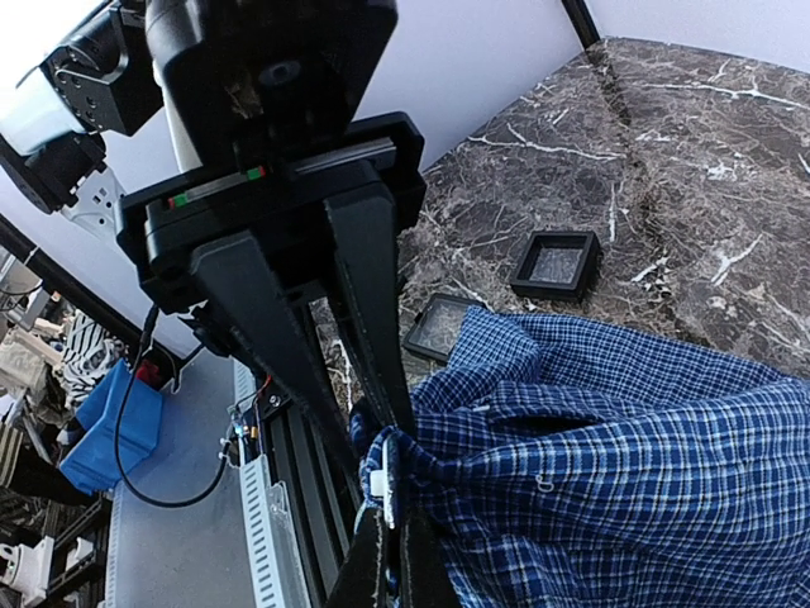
### Should the hand be moved left or right to match up with the garment at pixel (591, 465)?
The answer is right.

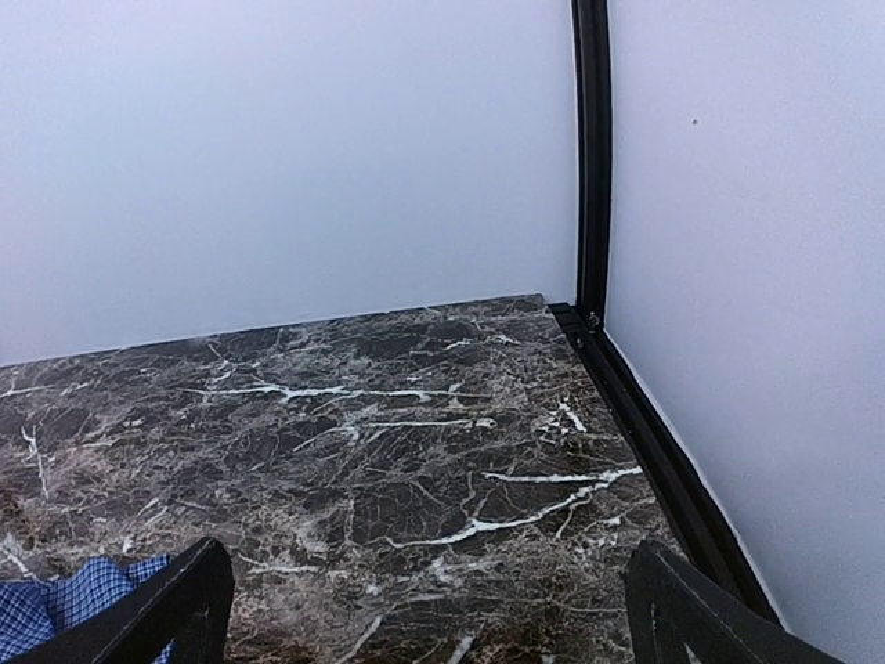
### Should the hand be moved left or right to match up with the cloth at pixel (65, 595)?
The answer is left.

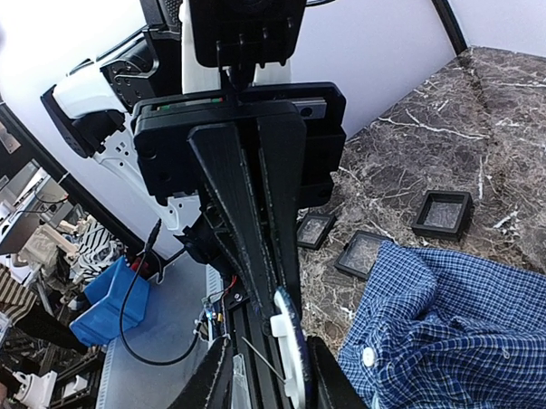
### Should the hand be moved left or right to match up with the garment at pixel (477, 338)?
The answer is right.

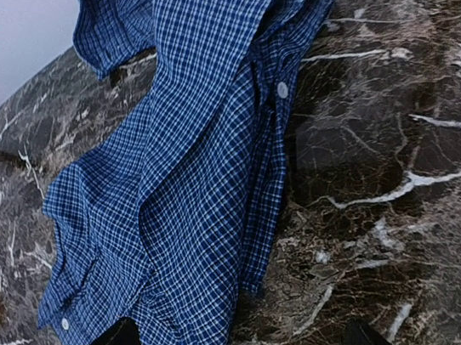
### Should the hand be moved left or right to match up with the white button at pixel (281, 87)?
The answer is right.

